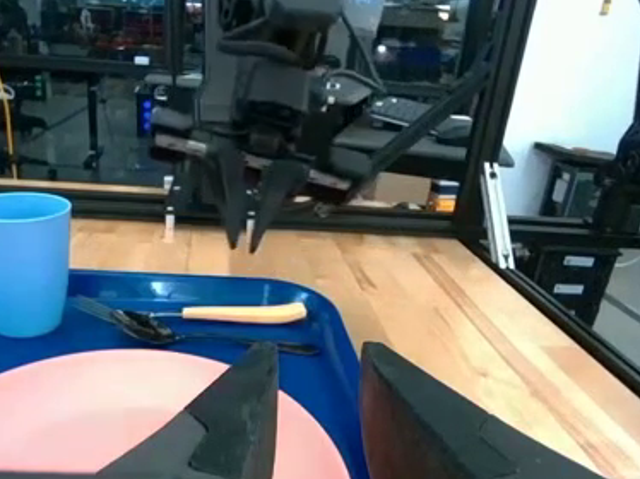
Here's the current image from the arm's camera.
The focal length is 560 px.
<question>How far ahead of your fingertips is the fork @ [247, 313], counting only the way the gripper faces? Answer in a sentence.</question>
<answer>Counting only the direction the gripper points, the fork @ [247, 313] is ahead of the jaw tips by 14.2 in.</answer>
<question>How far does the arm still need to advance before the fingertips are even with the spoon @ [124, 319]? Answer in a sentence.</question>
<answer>Counting only the direction the gripper points, the spoon @ [124, 319] is ahead of the jaw tips by 13.0 in.</answer>
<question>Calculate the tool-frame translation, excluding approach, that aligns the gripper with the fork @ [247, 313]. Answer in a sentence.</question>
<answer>It's 1.1 in to the left and 6.1 in down in the gripper's frame.</answer>
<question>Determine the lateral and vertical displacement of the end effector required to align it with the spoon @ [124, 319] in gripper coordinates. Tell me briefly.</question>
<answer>Move 5.1 in to the left and 5.7 in down.</answer>
